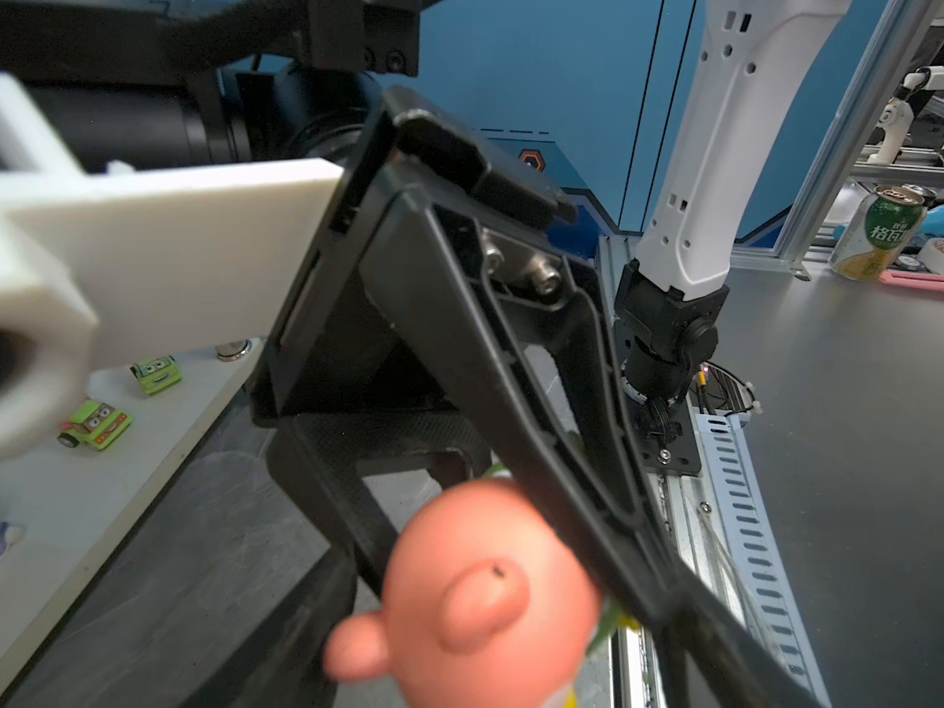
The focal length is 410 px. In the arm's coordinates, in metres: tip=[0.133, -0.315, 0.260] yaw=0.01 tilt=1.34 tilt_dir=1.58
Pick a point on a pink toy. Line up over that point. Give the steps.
Pink toy: pixel (480, 632)
Where the gripper would land: (496, 570)
Offset right in the picture ≈ -0.002 m
Offset up in the picture ≈ -0.020 m
Picture right, in the arm's axes = (cos(yaw), sin(yaw)) = (cos(0.01), sin(0.01)) = (1.000, 0.010)
Picture up, in the arm's axes = (-sin(yaw), cos(yaw)) = (-0.010, 1.000)
Move = offset right · picture right + offset up · picture up = -0.002 · (1.000, 0.010) + (-0.020) · (-0.010, 1.000) = (-0.002, -0.020) m
Goal = tip + move = (0.133, -0.315) + (-0.002, -0.020) = (0.131, -0.335) m
Length of the move = √((-0.002)² + (-0.020)²) = 0.02010 m
Lined up before the move (within 0.02 m)? 0.02010 ≥ 0.02, so no
